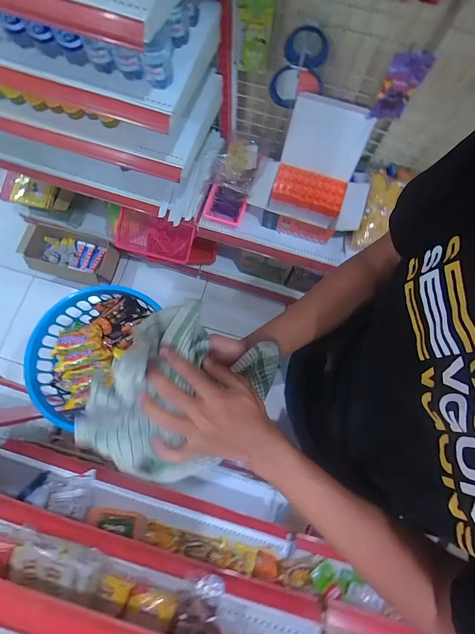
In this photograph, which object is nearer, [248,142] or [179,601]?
[179,601]

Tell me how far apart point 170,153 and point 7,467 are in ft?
3.336

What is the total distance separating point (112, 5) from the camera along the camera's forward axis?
1.619ft

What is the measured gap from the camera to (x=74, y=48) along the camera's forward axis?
2.106ft

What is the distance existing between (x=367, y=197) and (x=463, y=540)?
99.8 cm

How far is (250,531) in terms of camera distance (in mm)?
877

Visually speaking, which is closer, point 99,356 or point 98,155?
point 98,155

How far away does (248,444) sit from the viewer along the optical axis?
1.106 feet

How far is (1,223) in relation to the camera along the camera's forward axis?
145.9 centimetres

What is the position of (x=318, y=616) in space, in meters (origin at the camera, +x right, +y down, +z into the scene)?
(0.151, 0.561, 0.581)

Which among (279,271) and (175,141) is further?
(279,271)

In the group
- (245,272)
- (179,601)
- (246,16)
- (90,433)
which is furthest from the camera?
(245,272)

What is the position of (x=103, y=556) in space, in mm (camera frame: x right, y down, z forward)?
(-246, 442, 573)

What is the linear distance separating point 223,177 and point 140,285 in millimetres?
631

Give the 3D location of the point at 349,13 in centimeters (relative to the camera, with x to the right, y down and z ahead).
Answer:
(26.9, -73.1, 74.8)

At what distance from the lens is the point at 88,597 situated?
1.749ft

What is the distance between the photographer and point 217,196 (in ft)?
3.645

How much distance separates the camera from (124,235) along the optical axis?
4.269 feet

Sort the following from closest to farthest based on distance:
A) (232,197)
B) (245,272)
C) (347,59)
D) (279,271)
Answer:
1. (347,59)
2. (232,197)
3. (279,271)
4. (245,272)

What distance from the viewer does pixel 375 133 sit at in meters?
1.010

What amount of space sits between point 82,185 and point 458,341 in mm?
1220

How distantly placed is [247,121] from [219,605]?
1.337 meters

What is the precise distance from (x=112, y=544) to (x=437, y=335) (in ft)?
2.241
